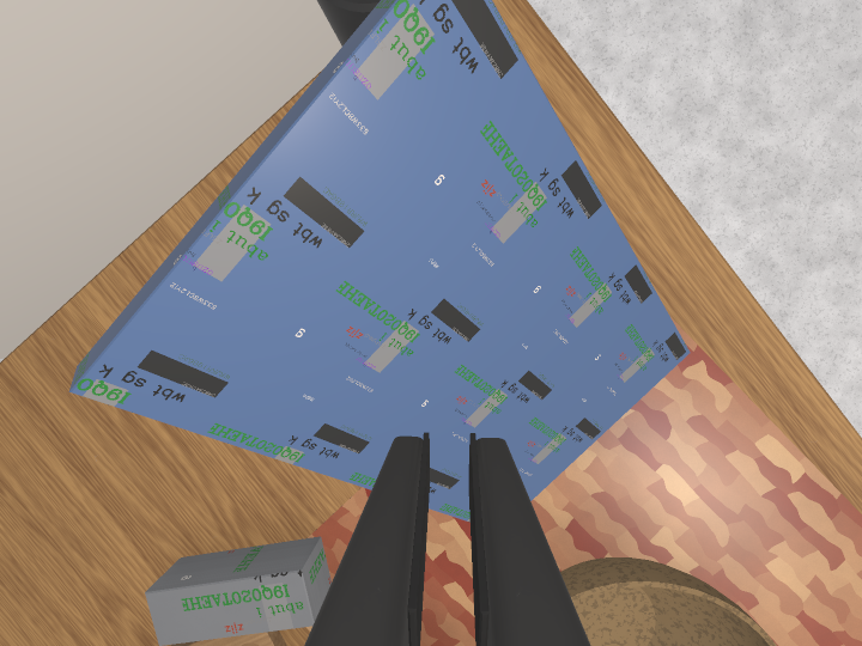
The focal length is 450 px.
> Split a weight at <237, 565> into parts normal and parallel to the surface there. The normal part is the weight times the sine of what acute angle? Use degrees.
0°
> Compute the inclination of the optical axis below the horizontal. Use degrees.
83°
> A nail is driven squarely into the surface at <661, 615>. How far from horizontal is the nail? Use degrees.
49°
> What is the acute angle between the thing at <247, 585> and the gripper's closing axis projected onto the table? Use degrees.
12°
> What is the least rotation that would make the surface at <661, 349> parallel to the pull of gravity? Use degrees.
50°
